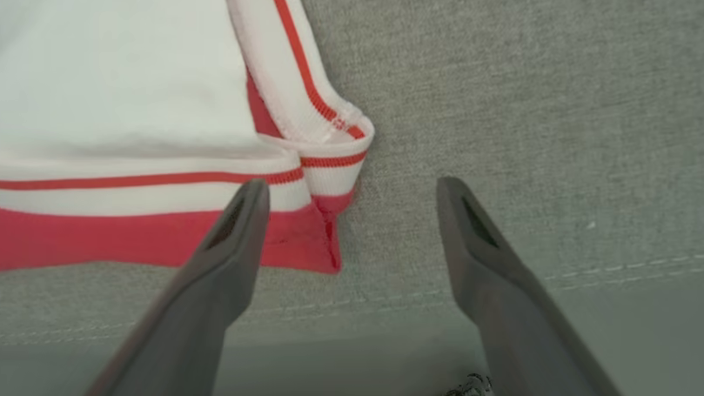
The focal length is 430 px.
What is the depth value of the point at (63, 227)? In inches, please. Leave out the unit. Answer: 5.7
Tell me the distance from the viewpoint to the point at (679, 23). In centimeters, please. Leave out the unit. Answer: 11.6
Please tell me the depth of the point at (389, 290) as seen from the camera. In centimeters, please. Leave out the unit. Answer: 14.9
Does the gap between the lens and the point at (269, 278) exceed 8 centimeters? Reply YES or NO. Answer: YES
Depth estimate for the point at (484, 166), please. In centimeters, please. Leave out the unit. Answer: 13.2
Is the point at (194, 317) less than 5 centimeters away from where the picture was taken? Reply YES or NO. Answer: NO
